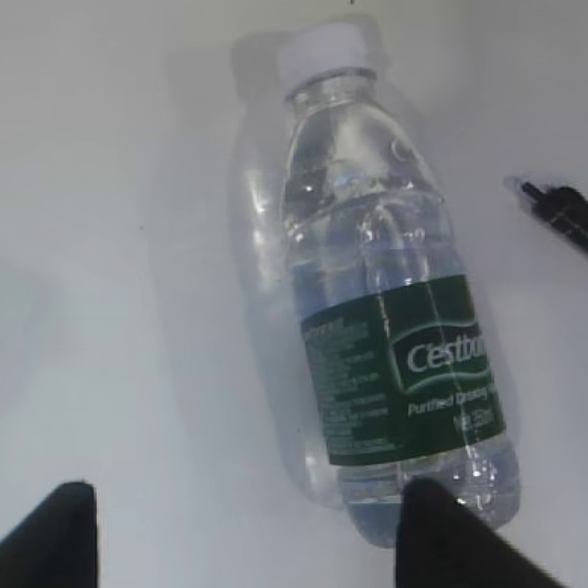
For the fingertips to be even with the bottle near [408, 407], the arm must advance 109 millimeters.
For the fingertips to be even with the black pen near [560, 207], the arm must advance 188 millimeters.
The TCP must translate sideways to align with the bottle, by 52 millimeters right.
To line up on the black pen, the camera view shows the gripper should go up.
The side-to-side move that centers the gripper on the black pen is 123 millimeters right.
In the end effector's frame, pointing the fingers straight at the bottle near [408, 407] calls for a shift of 52 millimeters right and 31 millimeters down.
